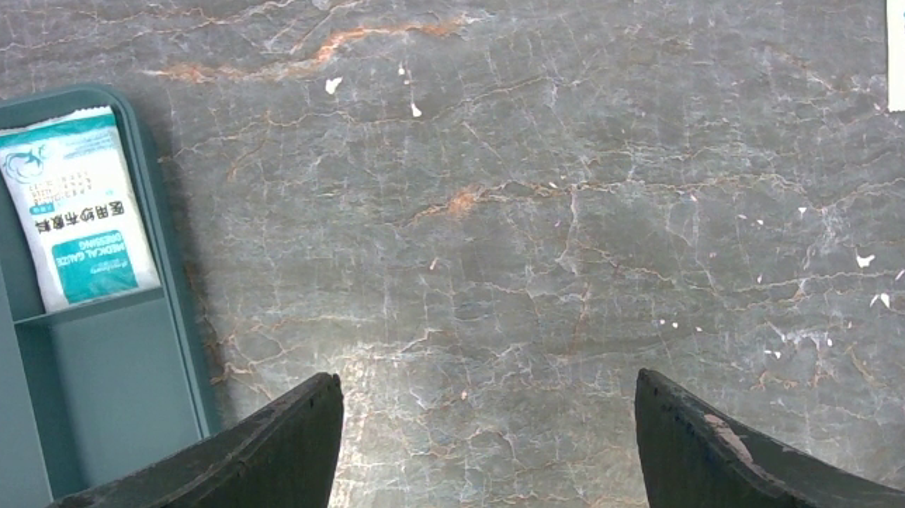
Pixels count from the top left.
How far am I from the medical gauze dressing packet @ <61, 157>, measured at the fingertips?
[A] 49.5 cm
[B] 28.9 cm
[B]
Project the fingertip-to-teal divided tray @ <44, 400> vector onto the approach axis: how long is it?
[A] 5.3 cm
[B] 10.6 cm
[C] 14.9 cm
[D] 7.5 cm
[D]
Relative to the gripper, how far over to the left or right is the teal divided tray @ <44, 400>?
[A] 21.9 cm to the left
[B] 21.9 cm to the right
[A]
